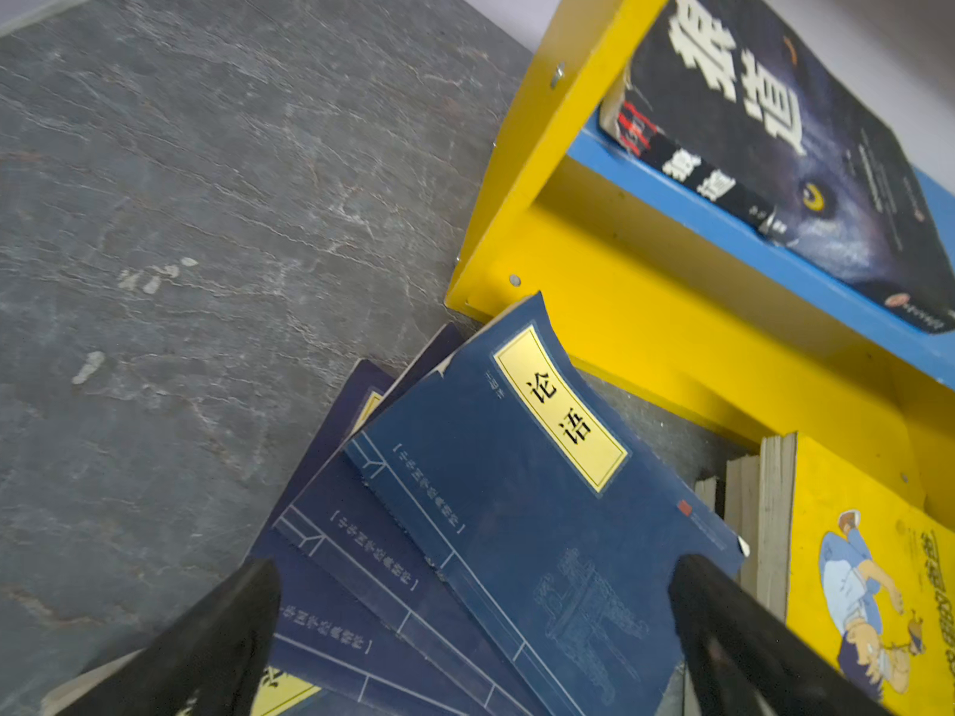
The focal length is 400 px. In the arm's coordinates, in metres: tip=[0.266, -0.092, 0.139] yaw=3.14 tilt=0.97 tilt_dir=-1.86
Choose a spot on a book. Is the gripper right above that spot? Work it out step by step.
Book: at (545, 511)
Where the gripper would land: (375, 575)
Gap right in the image ≈ 0.081 m
Gap up in the image ≈ 0.026 m
Image right, in the arm's axes = (cos(yaw), sin(yaw)) = (cos(3.14), sin(3.14)) = (-1.000, 0.002)
Image up, in the arm's axes = (-sin(yaw), cos(yaw)) = (-0.002, -1.000)
Move = gap right · image right + gap up · image up = 0.081 · (-1.000, 0.002) + 0.026 · (-0.002, -1.000) = (-0.081, -0.026) m
New position = tip + move = (0.266, -0.092) + (-0.081, -0.026) = (0.185, -0.118) m
Length of the move = √((-0.081)² + (-0.026)²) = 0.085 m
Lined up (within 0.02 m)? 0.085 ≥ 0.02, so no
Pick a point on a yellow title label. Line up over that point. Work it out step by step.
Yellow title label: at (585, 441)
Where the gripper would land: (375, 575)
Gap right in the image ≈ 0.110 m
Gap up in the image ≈ 0.062 m
Image right, in the arm's axes = (cos(yaw), sin(yaw)) = (cos(3.14), sin(3.14)) = (-1.000, 0.002)
Image up, in the arm's axes = (-sin(yaw), cos(yaw)) = (-0.002, -1.000)
Move = gap right · image right + gap up · image up = 0.110 · (-1.000, 0.002) + 0.062 · (-0.002, -1.000) = (-0.110, -0.062) m
New position = tip + move = (0.266, -0.092) + (-0.110, -0.062) = (0.156, -0.154) m
Length of the move = √((-0.110)² + (-0.062)²) = 0.126 m
Lined up before the move (within 0.02 m)? 0.126 ≥ 0.02, so no
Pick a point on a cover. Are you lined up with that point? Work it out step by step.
Cover: at (896, 607)
Where the gripper would land: (375, 575)
Gap right in the image ≈ 0.309 m
Gap up in the image ≈ -0.022 m
Image right, in the arm's axes = (cos(yaw), sin(yaw)) = (cos(3.14), sin(3.14)) = (-1.000, 0.002)
Image up, in the arm's axes = (-sin(yaw), cos(yaw)) = (-0.002, -1.000)
Move = gap right · image right + gap up · image up = 0.309 · (-1.000, 0.002) + (-0.022) · (-0.002, -1.000) = (-0.309, 0.023) m
New position = tip + move = (0.266, -0.092) + (-0.309, 0.023) = (-0.043, -0.069) m
Length of the move = √((-0.309)² + 0.023²) = 0.310 m
Lined up (within 0.02 m)? 0.310 ≥ 0.02, so no
